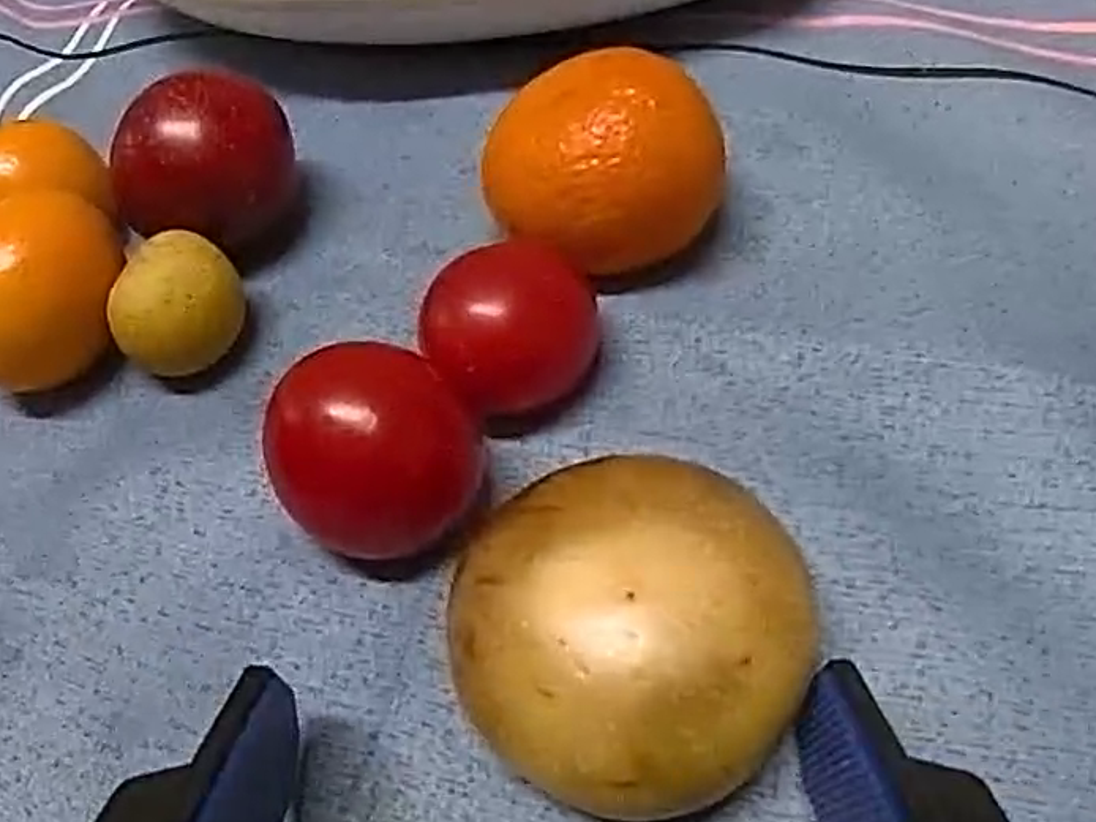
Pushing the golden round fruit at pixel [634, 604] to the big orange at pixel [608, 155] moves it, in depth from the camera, farther
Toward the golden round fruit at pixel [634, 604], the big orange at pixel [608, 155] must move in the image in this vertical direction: down.
